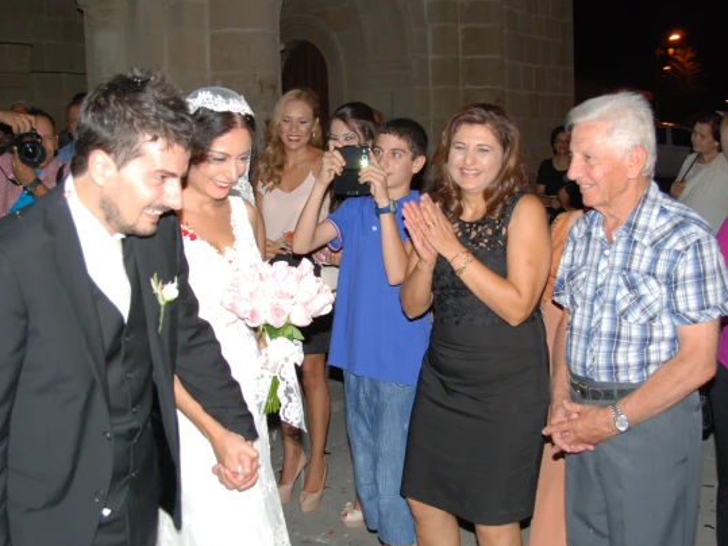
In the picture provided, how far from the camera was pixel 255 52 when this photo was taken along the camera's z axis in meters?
9.15

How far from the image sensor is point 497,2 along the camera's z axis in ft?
39.6

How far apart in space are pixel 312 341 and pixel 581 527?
2411 millimetres

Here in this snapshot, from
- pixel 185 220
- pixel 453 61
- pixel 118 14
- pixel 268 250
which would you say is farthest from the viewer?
pixel 453 61

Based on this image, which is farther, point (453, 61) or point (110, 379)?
point (453, 61)

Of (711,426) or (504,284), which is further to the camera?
(711,426)

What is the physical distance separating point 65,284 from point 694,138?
675cm

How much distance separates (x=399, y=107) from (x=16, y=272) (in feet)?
34.2

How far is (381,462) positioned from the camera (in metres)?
3.81

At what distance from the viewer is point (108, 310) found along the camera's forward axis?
7.39 ft

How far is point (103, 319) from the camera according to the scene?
2245 mm

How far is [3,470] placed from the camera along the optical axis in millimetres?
2059

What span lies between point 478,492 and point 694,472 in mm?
798

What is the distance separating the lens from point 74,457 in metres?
2.16

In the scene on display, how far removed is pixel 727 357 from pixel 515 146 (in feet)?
4.23

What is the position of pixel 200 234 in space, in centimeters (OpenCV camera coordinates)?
(-64, -15, 329)

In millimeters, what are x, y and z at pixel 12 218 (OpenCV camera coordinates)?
(-901, -141, 2166)

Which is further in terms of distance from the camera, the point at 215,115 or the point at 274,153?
the point at 274,153

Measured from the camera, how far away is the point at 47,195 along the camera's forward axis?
2.23 m

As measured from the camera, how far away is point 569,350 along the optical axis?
3.04m

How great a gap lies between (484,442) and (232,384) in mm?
1013

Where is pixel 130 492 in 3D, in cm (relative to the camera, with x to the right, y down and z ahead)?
(-65, 61, 236)

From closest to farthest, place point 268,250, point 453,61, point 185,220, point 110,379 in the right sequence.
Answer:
point 110,379 < point 185,220 < point 268,250 < point 453,61
